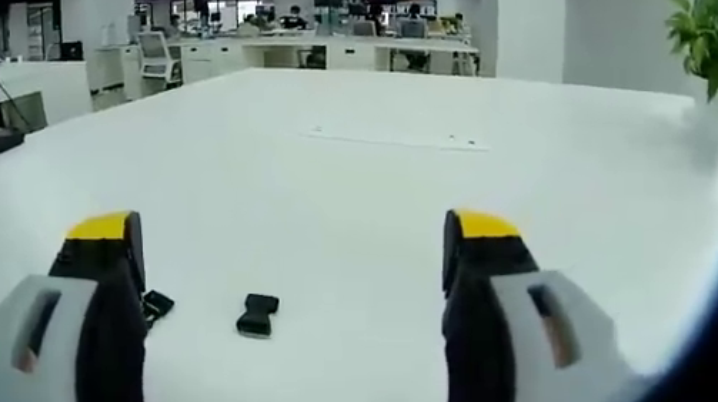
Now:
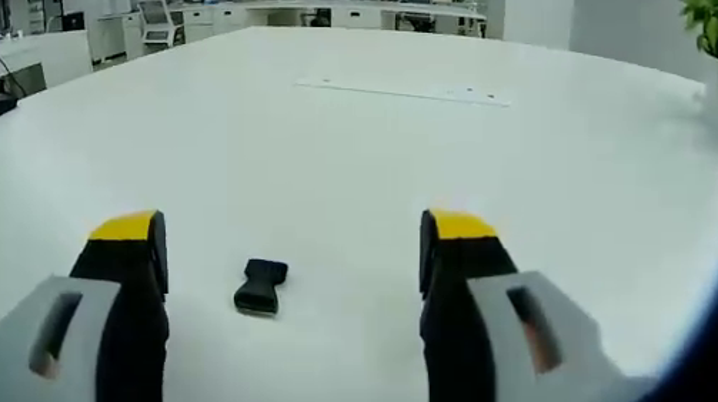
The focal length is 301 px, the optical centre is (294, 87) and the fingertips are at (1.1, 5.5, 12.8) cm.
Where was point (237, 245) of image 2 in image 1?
[235, 281]
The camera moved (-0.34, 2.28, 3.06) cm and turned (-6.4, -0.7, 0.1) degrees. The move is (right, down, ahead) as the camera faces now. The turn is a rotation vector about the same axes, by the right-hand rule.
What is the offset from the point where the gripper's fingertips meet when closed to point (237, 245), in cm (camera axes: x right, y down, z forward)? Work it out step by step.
Same point in image 1: (235, 281)
Lens distortion: too large to triangulate
Estimated depth: about 14.7 cm
Right of the camera: about -3.1 cm
Down from the camera: about 8.8 cm
Offset = (right, down, depth) - fingertips = (-3.1, 8.8, 14.7) - (1.1, 5.5, 12.8) = (-4.2, 3.3, 1.9) cm
Between the fingers? no
